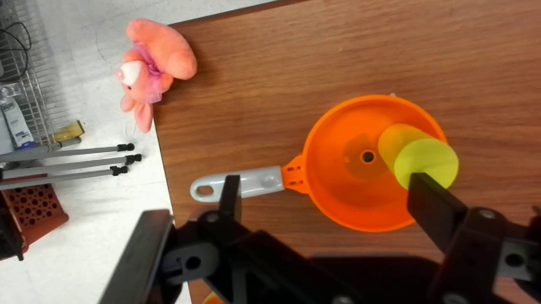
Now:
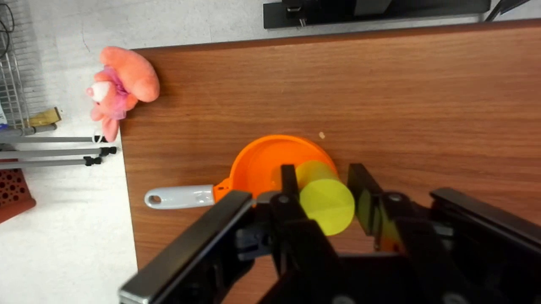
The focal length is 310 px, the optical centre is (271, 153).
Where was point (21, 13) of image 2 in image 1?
[36, 31]
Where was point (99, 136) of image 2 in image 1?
[123, 144]
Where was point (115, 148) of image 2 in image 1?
[140, 156]
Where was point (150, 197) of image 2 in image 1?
[198, 189]
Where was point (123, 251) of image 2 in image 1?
hidden
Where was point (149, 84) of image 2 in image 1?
[185, 58]
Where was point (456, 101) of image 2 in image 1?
out of view
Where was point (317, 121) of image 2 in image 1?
[386, 81]
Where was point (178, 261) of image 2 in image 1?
on the gripper
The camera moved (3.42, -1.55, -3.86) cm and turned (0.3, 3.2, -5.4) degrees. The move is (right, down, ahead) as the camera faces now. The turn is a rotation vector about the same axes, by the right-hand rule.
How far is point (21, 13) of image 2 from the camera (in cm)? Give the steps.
Match in image 1: (36, 31)
Lens distortion: small
With the camera's turn undone = (36, 31) rotated by (-0.3, -3.2, 5.4) degrees = (21, 4)
Shift in y = 4 - 13 = -9 px, too small to triangulate
Depth by eye ≈ 115.0 cm
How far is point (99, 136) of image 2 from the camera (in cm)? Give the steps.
Match in image 1: (123, 144)
Lens distortion: small
With the camera's turn undone = (123, 144) rotated by (-0.3, -3.2, 5.4) degrees = (103, 130)
Shift in y = 130 - 136 = -6 px, too small to triangulate
Depth by eye ≈ 116.9 cm
